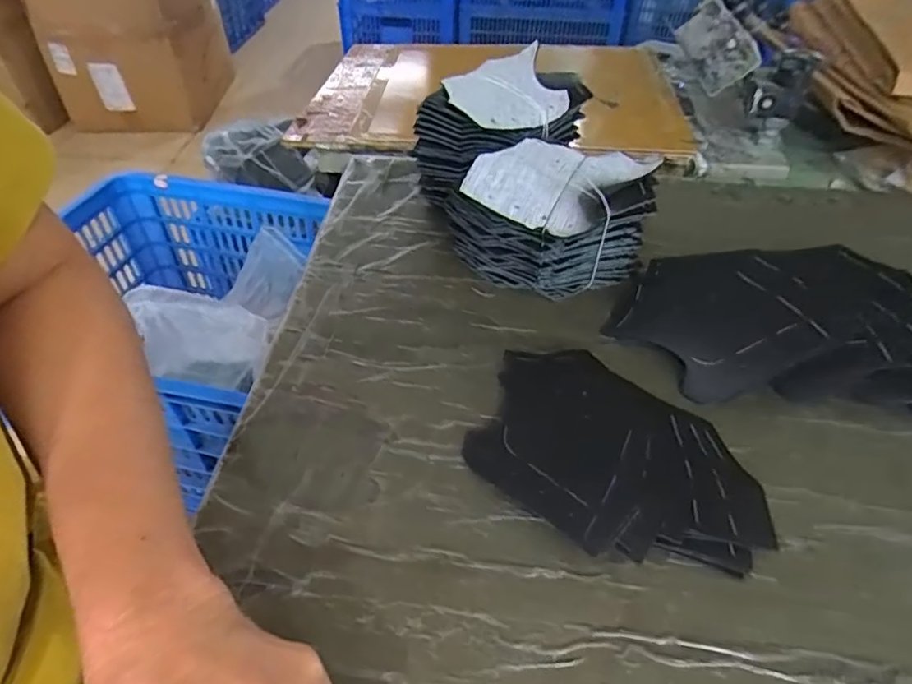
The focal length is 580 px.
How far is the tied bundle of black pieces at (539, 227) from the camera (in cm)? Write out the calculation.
Opposite edges: (442, 206), (654, 206)
Physical size ~ 17.2 cm
Apparent size = 654 - 442 = 212 px
Distance from the camera = focal length * physical size / apparent size = 580 * 17.2 / 212 = 47.1 cm
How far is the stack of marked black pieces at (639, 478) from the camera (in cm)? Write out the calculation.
Opposite edges: (498, 381), (778, 544)
Physical size ~ 19.9 cm
Apparent size = sqrt((778 - 498)**2 + (544 - 381)**2) = 324 px
Distance from the camera = focal length * physical size / apparent size = 580 * 19.9 / 324 = 35.6 cm
